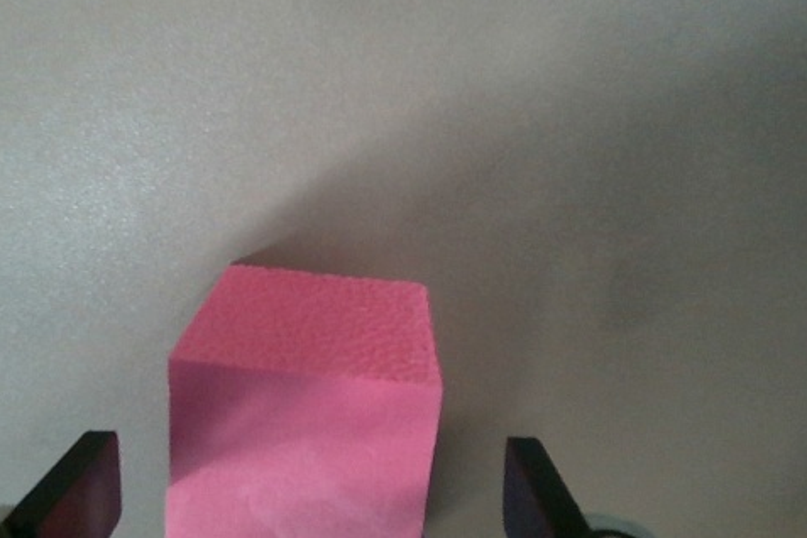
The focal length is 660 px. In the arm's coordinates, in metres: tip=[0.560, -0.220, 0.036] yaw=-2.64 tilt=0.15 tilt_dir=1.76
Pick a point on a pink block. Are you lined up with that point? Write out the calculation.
Pink block: pixel (303, 464)
Where the gripper would land: (312, 471)
Error right in the image ≈ 0.001 m
Error up in the image ≈ 0.013 m
Image right, in the arm's axes = (cos(yaw), sin(yaw)) = (cos(-2.64), sin(-2.64)) = (-0.877, -0.481)
Image up, in the arm's axes = (-sin(yaw), cos(yaw)) = (0.481, -0.877)
Move = error right × image right + error up × image up = 0.001 × (-0.877, -0.481) + 0.013 × (0.481, -0.877) = (0.005, -0.012) m
Goal = tip + move = (0.560, -0.220) + (0.005, -0.012) = (0.565, -0.232) m
Distance to move = √(0.005² + (-0.012)²) = 0.013 m
Lined up (within 0.02 m)? 0.013 < 0.02, so yes
